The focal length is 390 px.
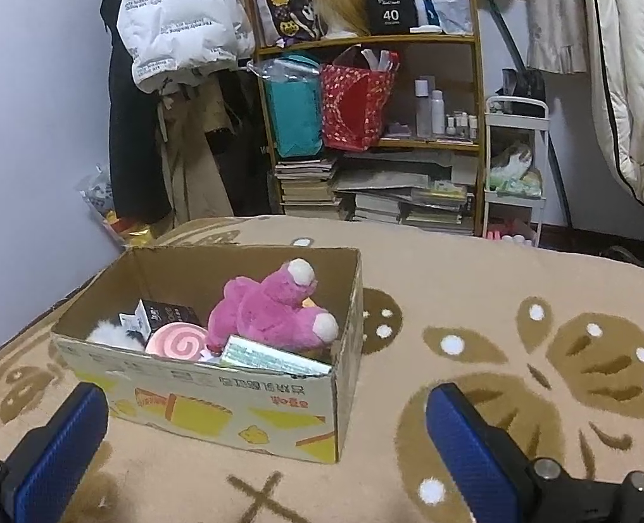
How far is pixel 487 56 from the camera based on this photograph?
3.744ft

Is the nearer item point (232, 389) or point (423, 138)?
point (232, 389)

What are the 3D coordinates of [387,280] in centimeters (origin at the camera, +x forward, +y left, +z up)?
(49.4, -8.4, -2.4)

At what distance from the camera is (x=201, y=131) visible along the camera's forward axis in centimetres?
119.6

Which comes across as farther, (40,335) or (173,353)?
(40,335)

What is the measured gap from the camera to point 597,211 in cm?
122.1

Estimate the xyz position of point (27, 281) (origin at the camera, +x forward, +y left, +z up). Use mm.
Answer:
(1041, 980, -60)

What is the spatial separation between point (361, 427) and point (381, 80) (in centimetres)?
96.1

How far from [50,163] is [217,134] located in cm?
59.2

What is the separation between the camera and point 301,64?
1083 mm

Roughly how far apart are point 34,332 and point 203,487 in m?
0.403

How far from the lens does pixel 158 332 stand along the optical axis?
32.1cm

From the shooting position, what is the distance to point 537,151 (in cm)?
119.8

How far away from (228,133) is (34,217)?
735 millimetres

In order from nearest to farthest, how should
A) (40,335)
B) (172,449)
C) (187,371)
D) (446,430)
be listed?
(446,430) < (187,371) < (172,449) < (40,335)

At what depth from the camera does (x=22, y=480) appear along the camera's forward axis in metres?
0.052

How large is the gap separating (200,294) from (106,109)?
119.6cm

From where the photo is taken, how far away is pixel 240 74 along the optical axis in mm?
1276

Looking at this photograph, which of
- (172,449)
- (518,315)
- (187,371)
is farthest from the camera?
(518,315)

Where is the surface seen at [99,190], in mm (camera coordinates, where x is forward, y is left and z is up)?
(1152, 741, 247)

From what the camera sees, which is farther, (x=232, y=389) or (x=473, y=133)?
(x=473, y=133)

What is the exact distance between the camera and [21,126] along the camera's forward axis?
3.032 ft

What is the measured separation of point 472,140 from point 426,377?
37.56 inches
